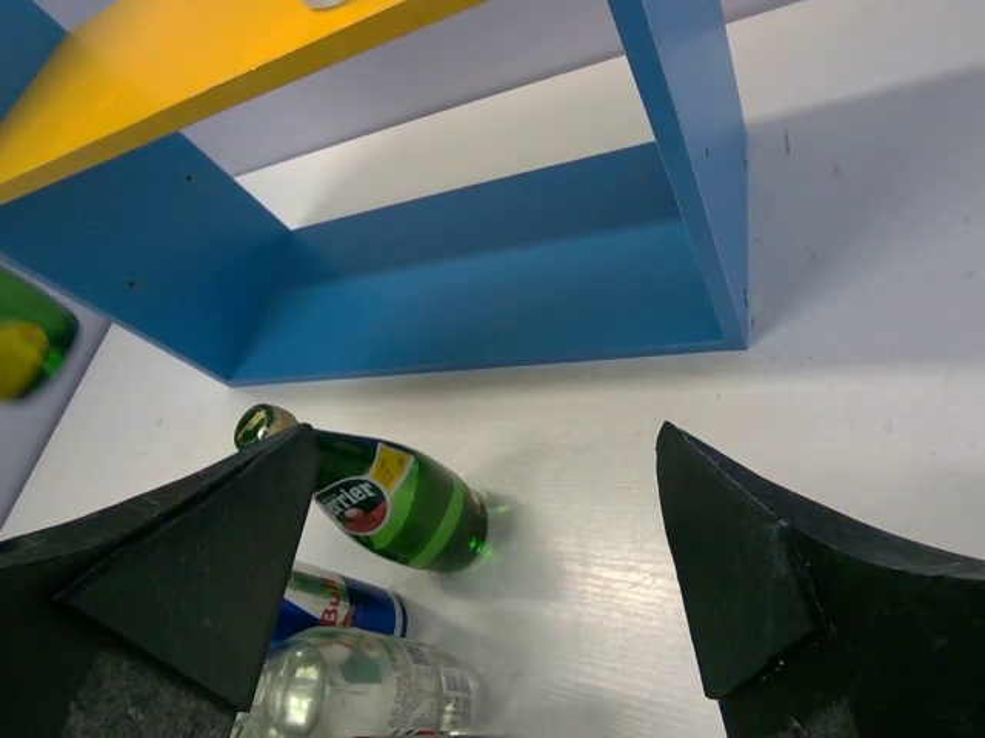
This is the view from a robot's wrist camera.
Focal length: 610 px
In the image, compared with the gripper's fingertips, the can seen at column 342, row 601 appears lower.
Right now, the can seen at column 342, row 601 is 25.4 cm from the gripper tips.
